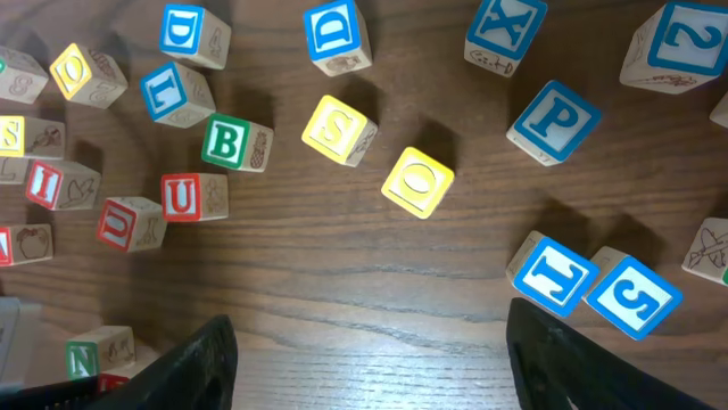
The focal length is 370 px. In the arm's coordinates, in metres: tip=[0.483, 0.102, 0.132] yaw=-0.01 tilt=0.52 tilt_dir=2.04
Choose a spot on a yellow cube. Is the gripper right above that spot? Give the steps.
Yellow cube: at (421, 178)
Spot straight below the gripper: (418, 265)
Gap right in the image ~ 0.005 m
Gap up in the image ~ 0.051 m
Image right, in the arm's axes = (cos(yaw), sin(yaw)) = (cos(-0.01), sin(-0.01)) = (1.000, -0.010)
Image up, in the arm's axes = (-sin(yaw), cos(yaw)) = (0.010, 1.000)
Move = gap right * image right + gap up * image up = 0.005 * (1.000, -0.010) + 0.051 * (0.010, 1.000) = (0.006, 0.051) m
Goal = tip + move = (0.483, 0.102) + (0.006, 0.051) = (0.489, 0.153) m
Length of the move = sqrt(0.006**2 + 0.051**2) = 0.051 m
Lined up (within 0.02 m)? 0.051 >= 0.02, so no
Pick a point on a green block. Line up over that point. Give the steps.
Green block: at (229, 129)
Spot straight below the gripper: (418, 265)
Gap right in the image ~ -0.110 m
Gap up in the image ~ 0.084 m
Image right, in the arm's axes = (cos(yaw), sin(yaw)) = (cos(-0.01), sin(-0.01)) = (1.000, -0.010)
Image up, in the arm's axes = (-sin(yaw), cos(yaw)) = (0.010, 1.000)
Move = gap right * image right + gap up * image up = -0.110 * (1.000, -0.010) + 0.084 * (0.010, 1.000) = (-0.109, 0.085) m
Goal = tip + move = (0.483, 0.102) + (-0.109, 0.085) = (0.374, 0.187) m
Length of the move = sqrt((-0.109)**2 + 0.085**2) = 0.138 m
Lined up already (within 0.02 m)? 0.138 >= 0.02, so no
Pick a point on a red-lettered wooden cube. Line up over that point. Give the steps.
Red-lettered wooden cube: at (193, 191)
Spot straight below the gripper: (418, 265)
Gap right in the image ~ -0.136 m
Gap up in the image ~ 0.046 m
Image right, in the arm's axes = (cos(yaw), sin(yaw)) = (cos(-0.01), sin(-0.01)) = (1.000, -0.010)
Image up, in the arm's axes = (-sin(yaw), cos(yaw)) = (0.010, 1.000)
Move = gap right * image right + gap up * image up = -0.136 * (1.000, -0.010) + 0.046 * (0.010, 1.000) = (-0.136, 0.047) m
Goal = tip + move = (0.483, 0.102) + (-0.136, 0.047) = (0.347, 0.149) m
Length of the move = sqrt((-0.136)**2 + 0.047**2) = 0.144 m
Lined up already (within 0.02 m)? 0.144 >= 0.02, so no
